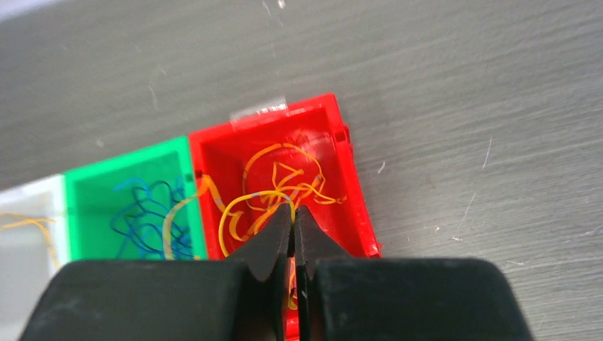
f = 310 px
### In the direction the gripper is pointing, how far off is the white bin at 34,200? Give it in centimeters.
7.8 centimeters

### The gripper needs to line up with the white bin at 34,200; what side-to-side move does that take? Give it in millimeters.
Left by 236 millimeters

